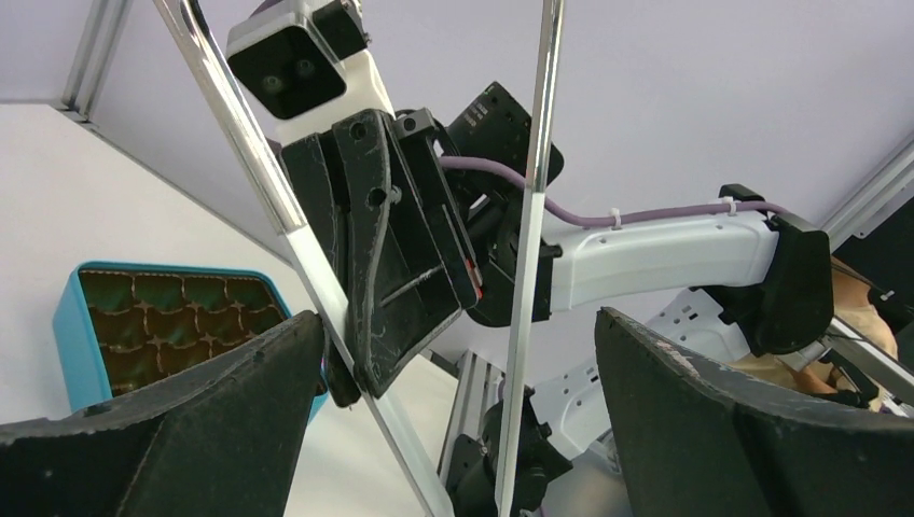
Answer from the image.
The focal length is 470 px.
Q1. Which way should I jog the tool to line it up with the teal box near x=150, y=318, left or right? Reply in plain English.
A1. The lateral correction needed for the teal box near x=150, y=318 is to the left.

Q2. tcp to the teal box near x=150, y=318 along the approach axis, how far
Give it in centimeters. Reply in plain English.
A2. Counting only the direction the gripper points, the teal box near x=150, y=318 is ahead of the jaw tips by 14.2 cm.

